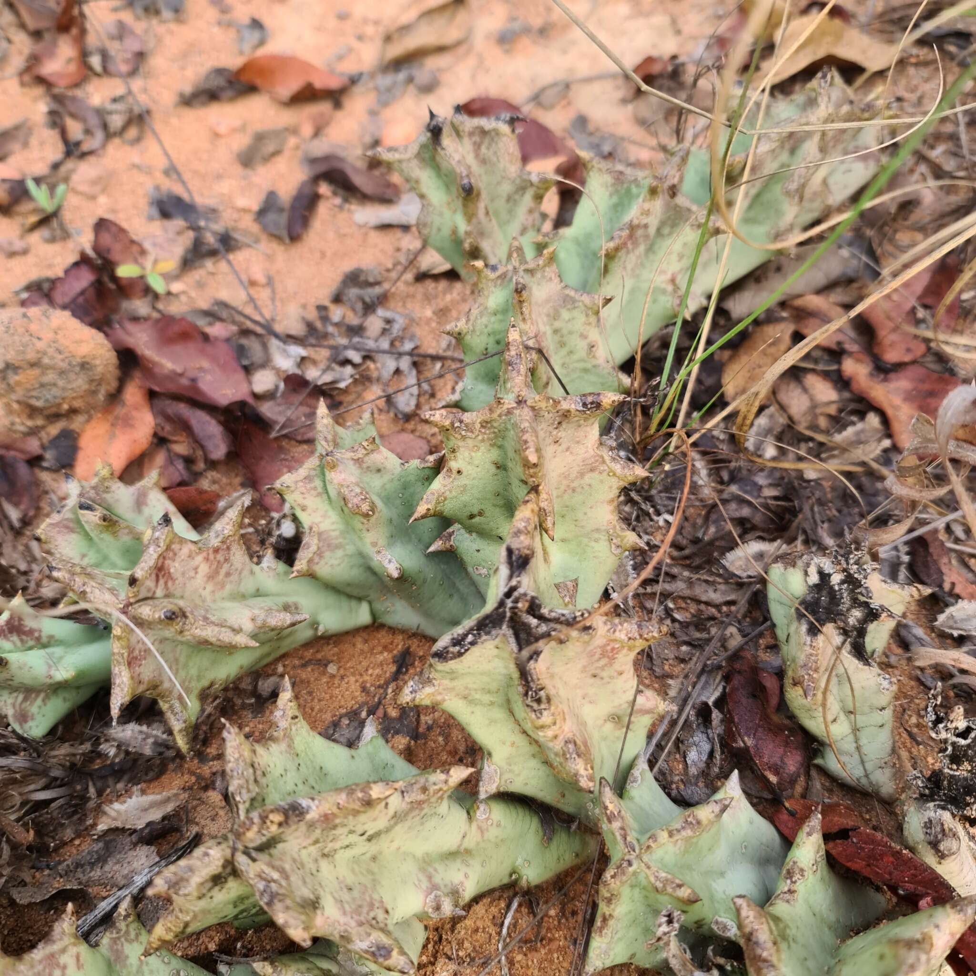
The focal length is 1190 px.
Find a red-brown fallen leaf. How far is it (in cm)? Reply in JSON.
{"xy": [184, 360], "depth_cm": 27.9}
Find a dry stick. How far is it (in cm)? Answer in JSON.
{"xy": [185, 184], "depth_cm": 32.9}
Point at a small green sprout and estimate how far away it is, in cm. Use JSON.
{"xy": [148, 273], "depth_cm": 30.3}
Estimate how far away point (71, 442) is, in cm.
27.7
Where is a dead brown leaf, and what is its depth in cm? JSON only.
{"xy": [831, 47], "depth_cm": 30.9}
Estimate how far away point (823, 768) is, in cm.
22.5
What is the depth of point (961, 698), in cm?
23.5
